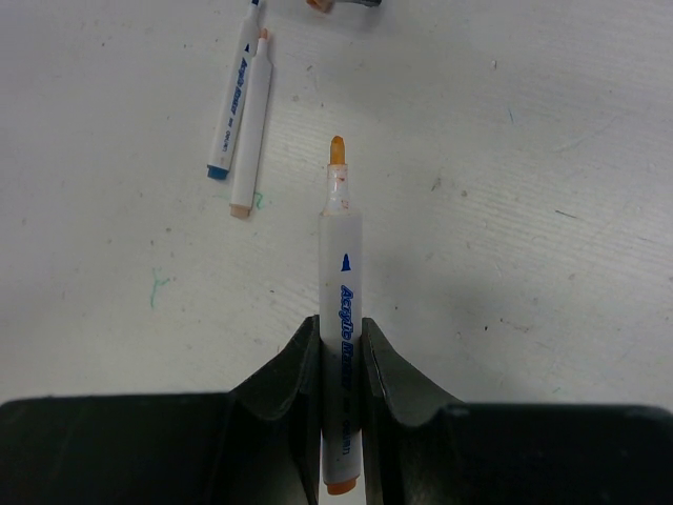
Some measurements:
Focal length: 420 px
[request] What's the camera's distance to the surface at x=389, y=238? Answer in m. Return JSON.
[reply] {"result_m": 0.221}
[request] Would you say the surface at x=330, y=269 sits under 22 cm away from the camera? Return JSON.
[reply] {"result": true}
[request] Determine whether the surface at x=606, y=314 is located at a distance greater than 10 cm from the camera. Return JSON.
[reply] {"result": true}
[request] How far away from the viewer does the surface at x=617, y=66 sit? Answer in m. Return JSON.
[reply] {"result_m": 0.189}
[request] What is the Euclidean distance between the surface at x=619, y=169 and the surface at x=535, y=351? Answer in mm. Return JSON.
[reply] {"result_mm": 93}
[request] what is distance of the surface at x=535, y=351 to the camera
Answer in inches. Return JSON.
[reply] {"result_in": 7.8}
